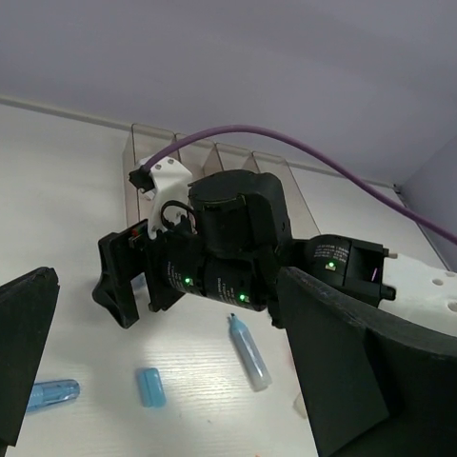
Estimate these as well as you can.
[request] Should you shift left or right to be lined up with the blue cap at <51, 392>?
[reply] left
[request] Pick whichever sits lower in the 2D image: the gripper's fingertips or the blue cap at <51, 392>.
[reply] the blue cap at <51, 392>
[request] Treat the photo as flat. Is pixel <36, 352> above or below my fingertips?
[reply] below
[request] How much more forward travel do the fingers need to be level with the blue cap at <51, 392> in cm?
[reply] 3.0
